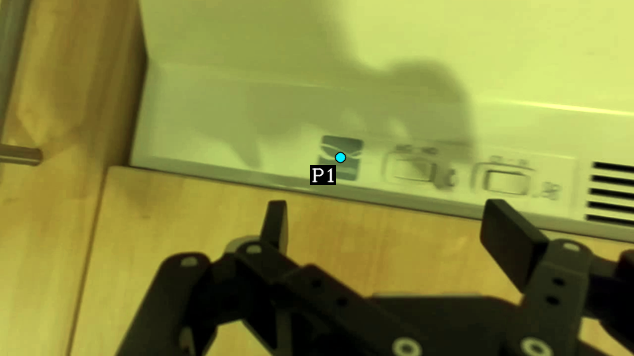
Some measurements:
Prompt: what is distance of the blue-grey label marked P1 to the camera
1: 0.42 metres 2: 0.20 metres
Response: 2

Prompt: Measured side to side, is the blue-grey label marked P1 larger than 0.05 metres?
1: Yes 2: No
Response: 2

